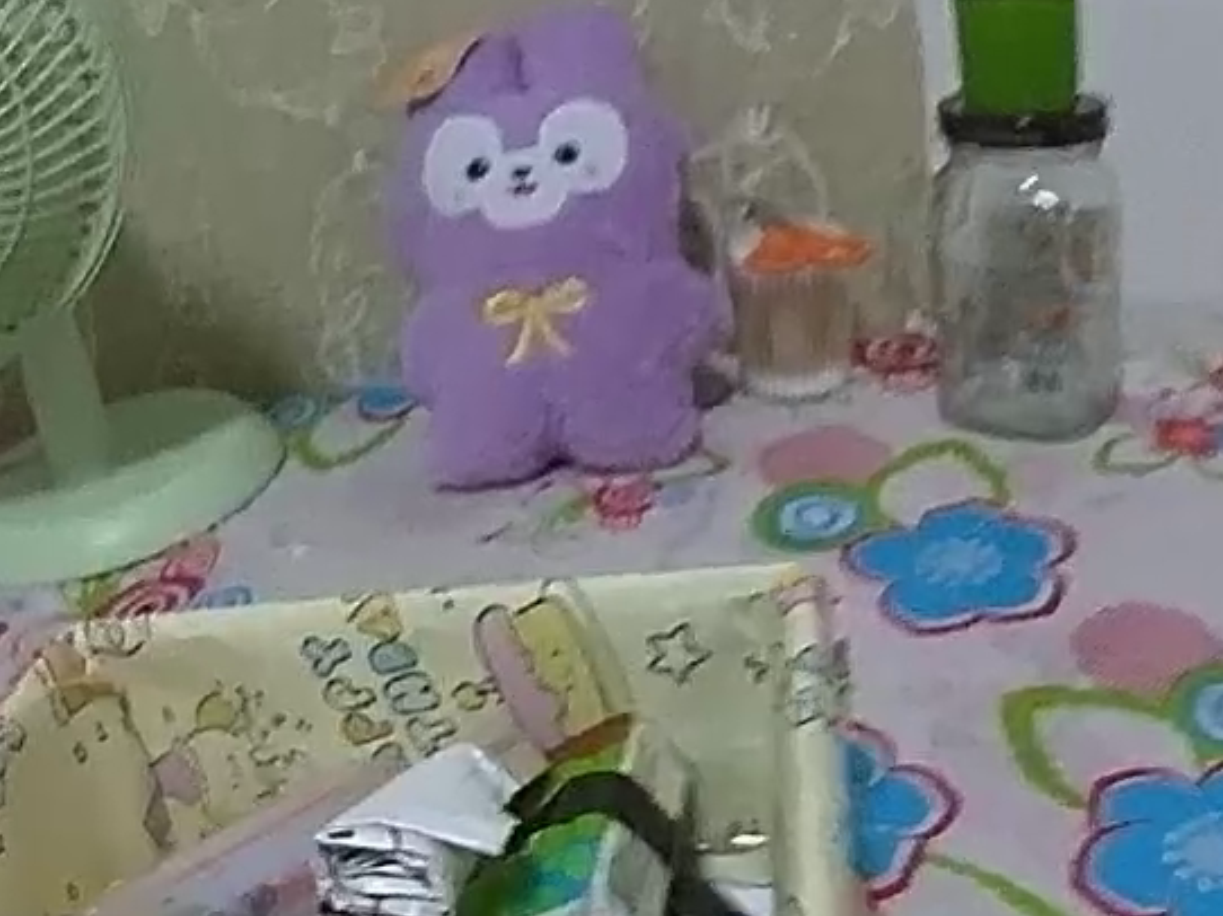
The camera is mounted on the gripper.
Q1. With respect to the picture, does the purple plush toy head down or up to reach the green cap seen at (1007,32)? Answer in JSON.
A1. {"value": "up"}

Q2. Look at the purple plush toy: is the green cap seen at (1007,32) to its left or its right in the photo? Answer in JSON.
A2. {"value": "right"}

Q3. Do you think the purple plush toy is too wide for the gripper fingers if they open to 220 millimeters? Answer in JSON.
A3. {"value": false}

